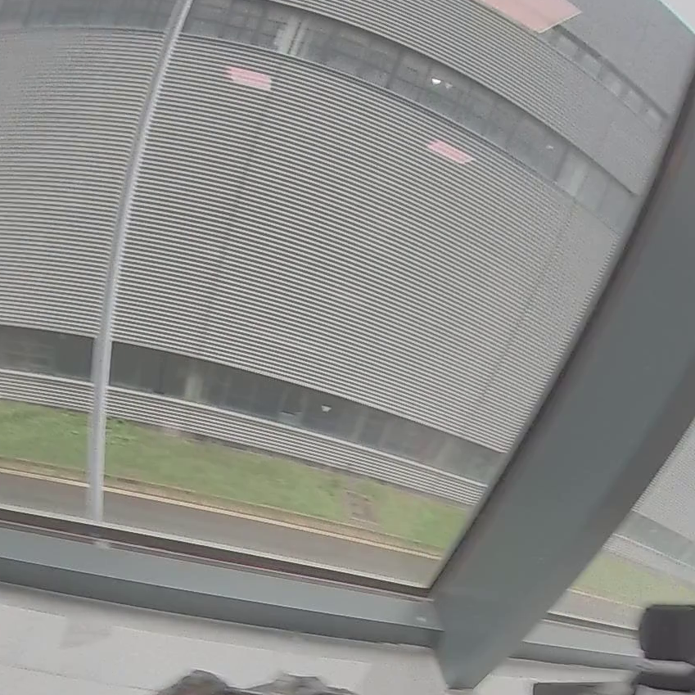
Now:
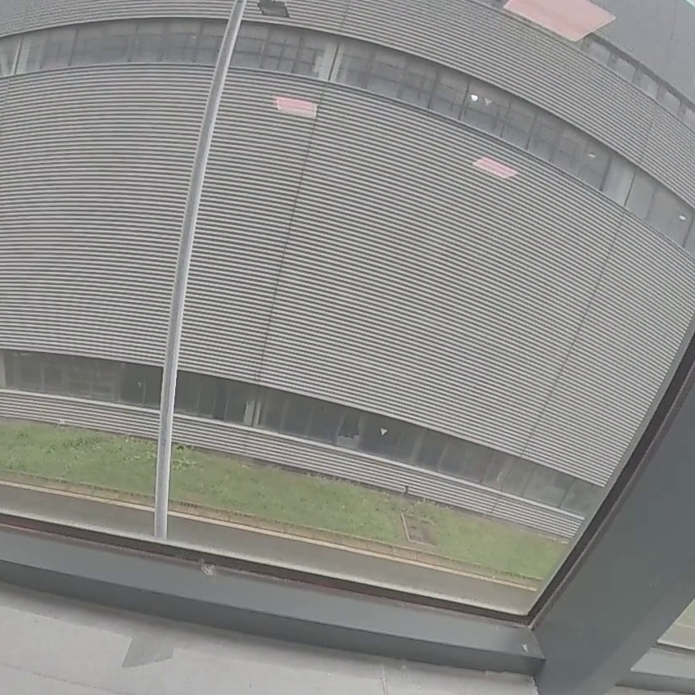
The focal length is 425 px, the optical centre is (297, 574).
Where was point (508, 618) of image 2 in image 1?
[411, 591]
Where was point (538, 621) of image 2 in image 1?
[438, 594]
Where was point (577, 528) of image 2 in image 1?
[480, 501]
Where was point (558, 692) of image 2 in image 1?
[455, 664]
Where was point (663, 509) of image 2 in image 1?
[551, 484]
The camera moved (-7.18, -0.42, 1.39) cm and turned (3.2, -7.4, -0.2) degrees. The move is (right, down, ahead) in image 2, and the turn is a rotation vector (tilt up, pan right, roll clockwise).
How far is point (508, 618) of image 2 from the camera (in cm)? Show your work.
In image 1: (411, 591)
Lens distortion: too large to triangulate
Estimated depth: about 61.3 cm
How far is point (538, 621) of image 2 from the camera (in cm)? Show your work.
In image 1: (438, 594)
Lens distortion: too large to triangulate
Estimated depth: about 59.9 cm
